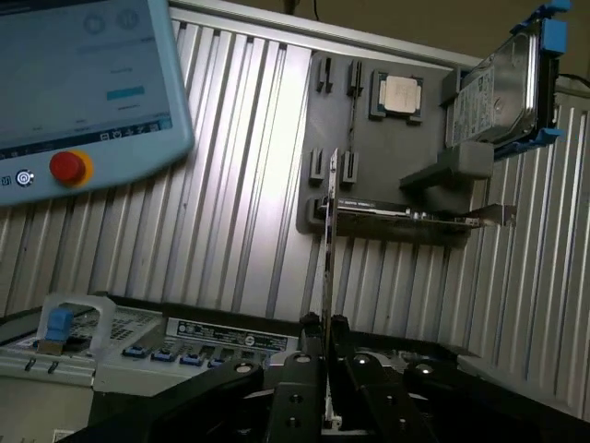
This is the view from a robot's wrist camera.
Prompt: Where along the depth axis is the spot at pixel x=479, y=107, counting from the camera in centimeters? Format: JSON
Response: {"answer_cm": 35.9}

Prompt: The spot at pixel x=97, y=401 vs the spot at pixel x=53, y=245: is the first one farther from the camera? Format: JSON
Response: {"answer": false}

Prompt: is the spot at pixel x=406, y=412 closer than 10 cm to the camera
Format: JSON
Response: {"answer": true}

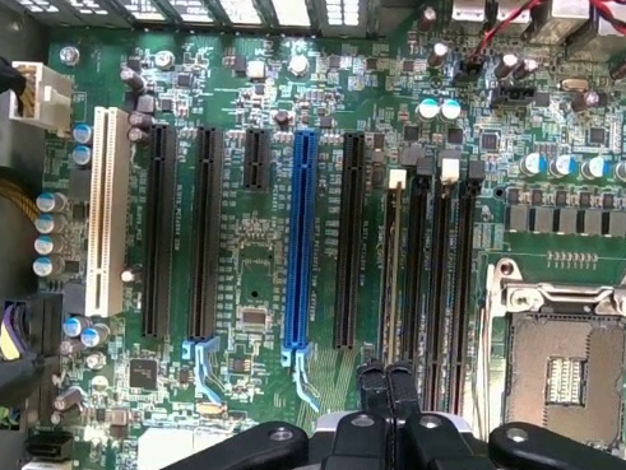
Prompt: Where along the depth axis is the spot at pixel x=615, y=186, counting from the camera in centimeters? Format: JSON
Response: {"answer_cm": 20.5}

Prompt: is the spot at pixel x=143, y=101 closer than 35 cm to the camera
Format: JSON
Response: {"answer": true}

